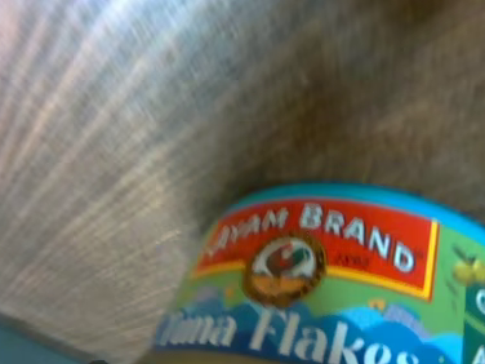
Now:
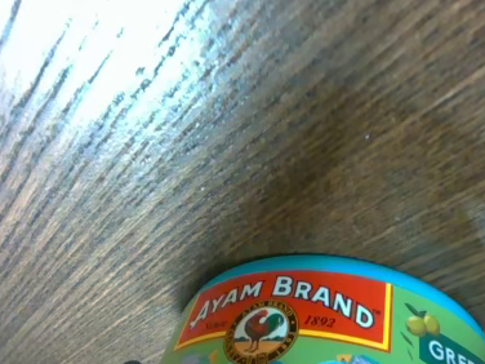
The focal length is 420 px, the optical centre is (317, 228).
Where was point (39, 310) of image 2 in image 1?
[80, 215]
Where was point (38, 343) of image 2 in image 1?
[77, 250]
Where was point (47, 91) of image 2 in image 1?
out of view
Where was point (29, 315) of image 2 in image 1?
[69, 220]
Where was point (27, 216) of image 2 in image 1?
[72, 102]
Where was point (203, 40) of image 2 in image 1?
out of view
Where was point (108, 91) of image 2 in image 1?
out of view
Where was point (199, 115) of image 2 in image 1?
out of view
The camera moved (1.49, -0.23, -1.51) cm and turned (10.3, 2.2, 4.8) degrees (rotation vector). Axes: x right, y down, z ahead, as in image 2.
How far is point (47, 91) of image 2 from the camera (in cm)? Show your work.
In image 1: out of view, so can't triangulate
Estimated depth: about 6.4 cm
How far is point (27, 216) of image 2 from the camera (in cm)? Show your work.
In image 1: (72, 102)
Lens distortion: small
Corrected for the turn = (72, 102) rotated by (-10.3, -2.2, -4.8) degrees = (52, 200)
Parallax in x = 52 - 27 = 25 px
Pixels from centre = 52 - 317 = -265 px
Depth = (focal length * move right - pixels from centre * move ahead) / parallax = (420 * 1.49 - (-265) * (-1.51)) / 25 = (625.8 - 400.15) / 25 = 225.65 / 25 = 9.0 cm
